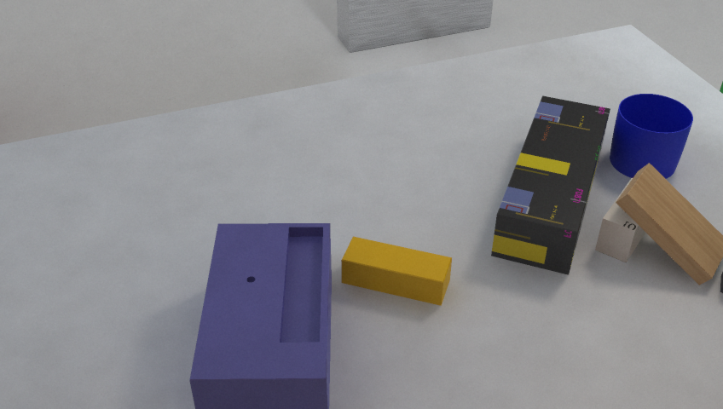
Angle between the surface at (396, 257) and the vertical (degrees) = 90
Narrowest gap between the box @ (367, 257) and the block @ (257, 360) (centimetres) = 0.9
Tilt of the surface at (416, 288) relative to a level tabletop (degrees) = 90
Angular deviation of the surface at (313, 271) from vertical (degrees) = 90
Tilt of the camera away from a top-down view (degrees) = 51
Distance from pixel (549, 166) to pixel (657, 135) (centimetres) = 12.3
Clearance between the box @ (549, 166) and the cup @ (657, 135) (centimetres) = 0.8
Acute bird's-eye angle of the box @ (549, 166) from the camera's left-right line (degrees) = 70
